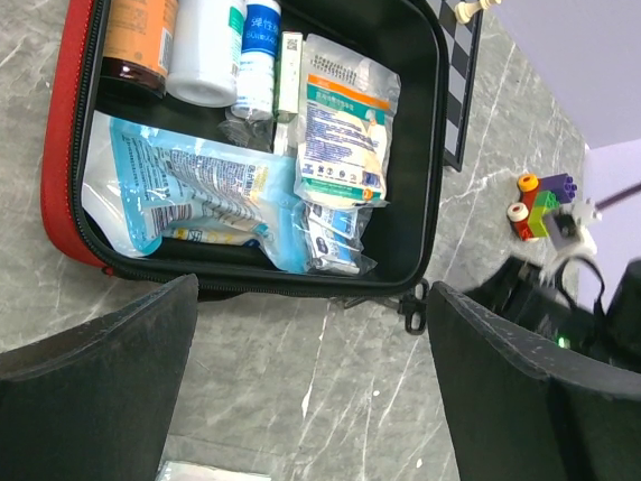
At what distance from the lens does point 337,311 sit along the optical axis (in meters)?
0.40

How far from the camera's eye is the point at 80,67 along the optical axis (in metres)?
0.19

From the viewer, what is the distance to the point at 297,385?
36.6cm

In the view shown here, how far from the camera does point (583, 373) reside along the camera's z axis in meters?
0.07

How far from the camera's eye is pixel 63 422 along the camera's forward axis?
7.6 cm

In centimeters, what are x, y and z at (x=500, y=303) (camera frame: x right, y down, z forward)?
(16.3, 5.7, 39.4)

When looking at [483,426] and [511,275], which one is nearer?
[483,426]

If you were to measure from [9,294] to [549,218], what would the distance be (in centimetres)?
40.9

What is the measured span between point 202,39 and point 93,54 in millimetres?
84

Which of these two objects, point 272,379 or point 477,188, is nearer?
point 272,379

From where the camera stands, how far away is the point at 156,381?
11.6cm

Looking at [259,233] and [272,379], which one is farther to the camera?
[272,379]

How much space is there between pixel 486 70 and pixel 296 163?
17.34 inches

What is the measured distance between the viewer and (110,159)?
0.25 m

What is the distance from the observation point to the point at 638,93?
2.429 feet

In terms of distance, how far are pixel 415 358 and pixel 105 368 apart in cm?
41.9

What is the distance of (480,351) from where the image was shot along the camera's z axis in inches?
3.81

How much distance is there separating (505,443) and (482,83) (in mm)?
620

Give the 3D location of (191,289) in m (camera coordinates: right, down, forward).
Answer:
(-0.042, 0.016, 0.144)

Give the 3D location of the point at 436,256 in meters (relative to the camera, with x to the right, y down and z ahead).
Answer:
(0.135, 0.018, 0.508)

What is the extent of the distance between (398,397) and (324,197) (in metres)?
0.23

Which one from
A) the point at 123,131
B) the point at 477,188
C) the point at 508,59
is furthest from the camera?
the point at 508,59

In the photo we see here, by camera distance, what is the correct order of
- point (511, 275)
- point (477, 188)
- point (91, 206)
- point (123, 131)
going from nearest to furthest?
point (91, 206) < point (123, 131) < point (511, 275) < point (477, 188)
